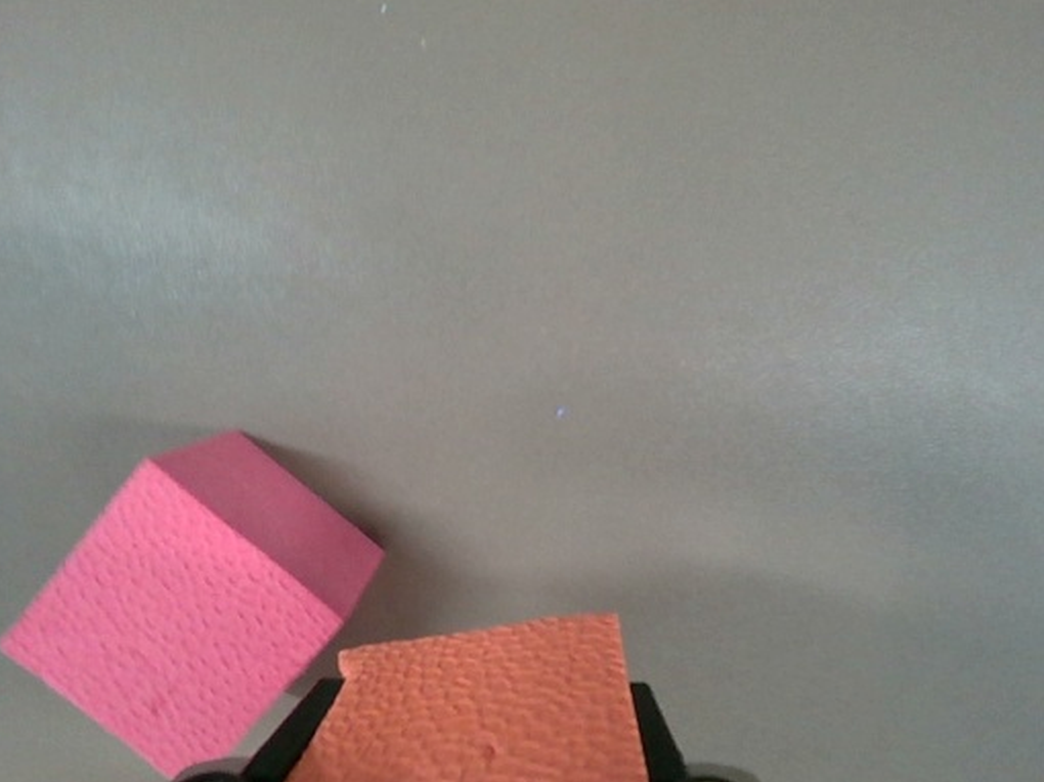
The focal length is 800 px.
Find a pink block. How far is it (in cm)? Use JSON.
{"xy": [195, 611], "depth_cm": 18.7}
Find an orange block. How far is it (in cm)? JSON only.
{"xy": [471, 735], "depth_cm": 12.0}
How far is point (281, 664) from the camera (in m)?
0.19
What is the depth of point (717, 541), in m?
0.25
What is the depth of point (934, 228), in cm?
23.6
